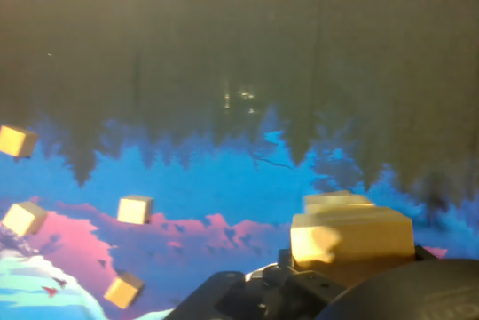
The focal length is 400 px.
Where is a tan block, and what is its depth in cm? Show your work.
Location: (126, 287)
Endpoints: (112, 281), (134, 297)
Span in the image = √((134 - 112)² + (297 - 281)²) = 27 px
Actual span ≈ 3.3 cm
Distance = focal length × actual span / span in the image = 400 × 3.3 / 27 = 48.9 cm
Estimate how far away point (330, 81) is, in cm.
52.3
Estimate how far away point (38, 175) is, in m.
0.525
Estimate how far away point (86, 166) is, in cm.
52.5
